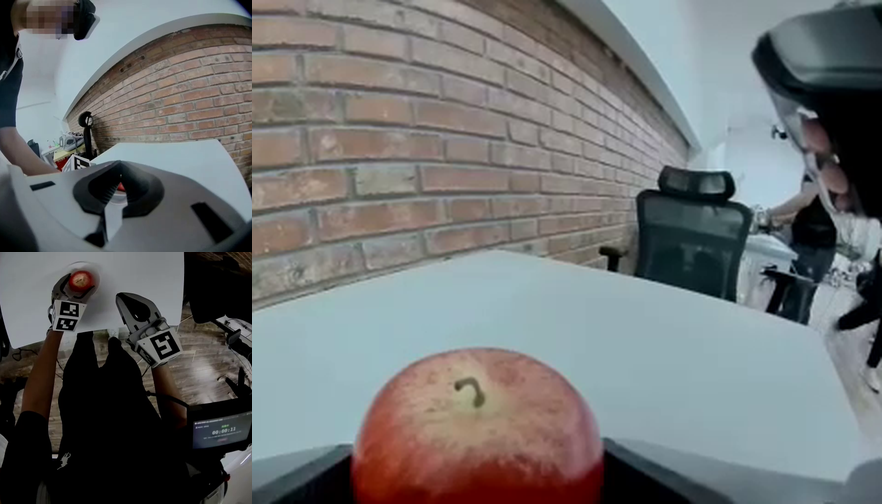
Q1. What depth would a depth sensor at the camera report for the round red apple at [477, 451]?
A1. Approximately 55 mm.

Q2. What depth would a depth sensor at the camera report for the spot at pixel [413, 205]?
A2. Approximately 428 mm.

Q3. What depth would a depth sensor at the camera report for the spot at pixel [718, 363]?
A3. Approximately 242 mm.

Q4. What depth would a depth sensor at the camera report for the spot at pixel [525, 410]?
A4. Approximately 70 mm.

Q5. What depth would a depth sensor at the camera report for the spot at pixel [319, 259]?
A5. Approximately 292 mm.

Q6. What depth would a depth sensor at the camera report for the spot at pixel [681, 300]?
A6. Approximately 385 mm.

